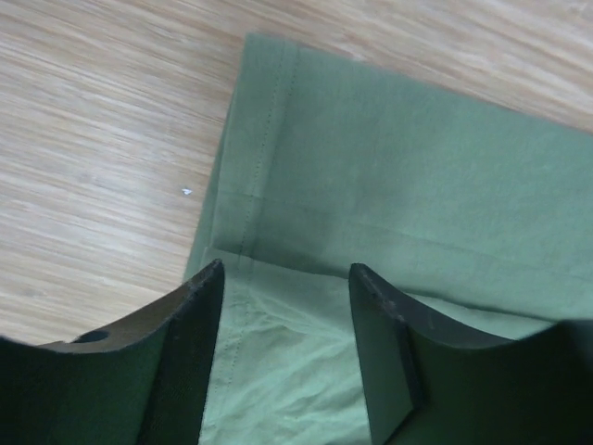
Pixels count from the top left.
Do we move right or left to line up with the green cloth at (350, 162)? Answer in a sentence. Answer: Relative to my fingers, the green cloth at (350, 162) is on my right.
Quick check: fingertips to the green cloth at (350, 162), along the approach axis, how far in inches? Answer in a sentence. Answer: The remaining forward travel before the fingers are even with the green cloth at (350, 162) is 2 in.
